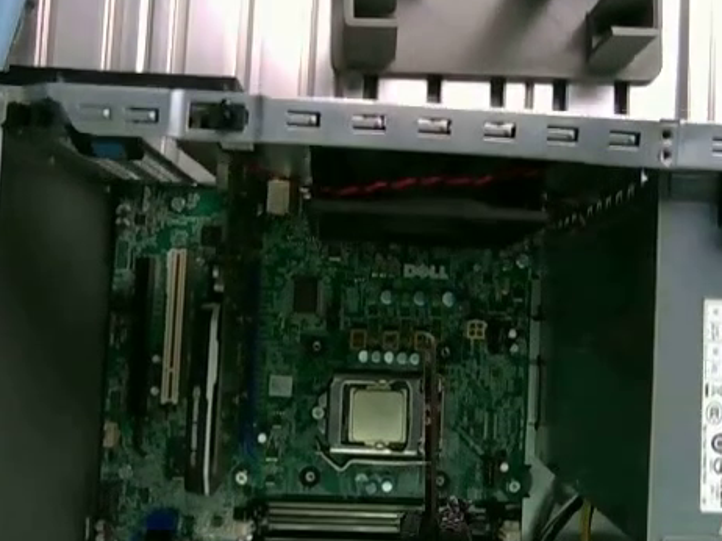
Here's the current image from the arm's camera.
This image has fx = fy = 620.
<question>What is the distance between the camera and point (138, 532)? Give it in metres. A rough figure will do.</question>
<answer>Roughly 0.35 m from the viewpoint.</answer>
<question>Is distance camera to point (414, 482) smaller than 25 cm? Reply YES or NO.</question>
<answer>NO</answer>
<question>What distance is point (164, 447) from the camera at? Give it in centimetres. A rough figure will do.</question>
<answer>Point (164, 447) sits about 36 cm away.</answer>
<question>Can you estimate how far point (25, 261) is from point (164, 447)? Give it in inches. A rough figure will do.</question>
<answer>The distance is about 5 in.</answer>
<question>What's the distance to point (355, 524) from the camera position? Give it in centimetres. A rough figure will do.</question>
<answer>Its depth is about 35 cm.</answer>
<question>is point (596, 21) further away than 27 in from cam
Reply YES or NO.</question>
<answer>NO</answer>
